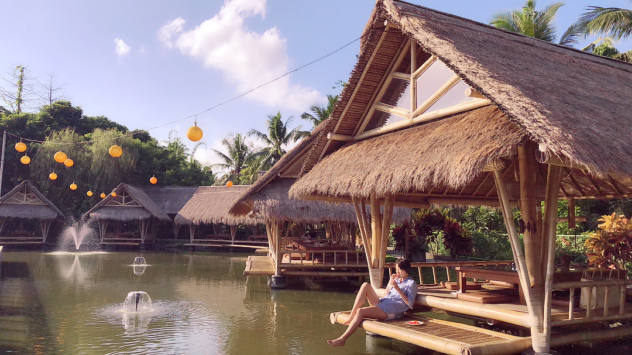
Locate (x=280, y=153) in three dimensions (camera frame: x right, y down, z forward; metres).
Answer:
(-2.22, -1.50, 30.28)

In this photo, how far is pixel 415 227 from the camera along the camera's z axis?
15383 mm

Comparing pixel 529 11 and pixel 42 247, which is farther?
pixel 42 247

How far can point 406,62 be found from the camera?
6906 mm

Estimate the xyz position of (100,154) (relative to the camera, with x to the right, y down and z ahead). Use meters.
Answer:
(-12.00, -1.31, 26.97)

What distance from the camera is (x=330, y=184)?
6.86 m

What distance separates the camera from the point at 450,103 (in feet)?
20.0

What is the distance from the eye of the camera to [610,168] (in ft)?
12.8

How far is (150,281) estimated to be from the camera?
12414 millimetres

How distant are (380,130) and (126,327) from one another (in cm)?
489

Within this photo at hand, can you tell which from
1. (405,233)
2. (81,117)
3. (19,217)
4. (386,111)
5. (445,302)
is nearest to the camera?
(445,302)

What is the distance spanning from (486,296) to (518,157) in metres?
1.62

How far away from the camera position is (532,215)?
4.94m

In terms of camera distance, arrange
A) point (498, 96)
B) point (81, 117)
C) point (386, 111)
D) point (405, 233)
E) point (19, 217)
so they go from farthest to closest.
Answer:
point (81, 117)
point (19, 217)
point (405, 233)
point (386, 111)
point (498, 96)

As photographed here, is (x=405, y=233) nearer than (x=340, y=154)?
No

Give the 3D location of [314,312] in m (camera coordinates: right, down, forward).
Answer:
(-0.03, 2.45, 8.77)

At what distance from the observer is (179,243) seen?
2533cm

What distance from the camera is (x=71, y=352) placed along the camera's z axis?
588 cm

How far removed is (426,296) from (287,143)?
25116 millimetres

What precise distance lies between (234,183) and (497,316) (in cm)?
2810

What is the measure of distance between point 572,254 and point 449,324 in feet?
30.1

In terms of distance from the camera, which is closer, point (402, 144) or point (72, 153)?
point (402, 144)

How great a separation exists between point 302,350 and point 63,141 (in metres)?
26.3
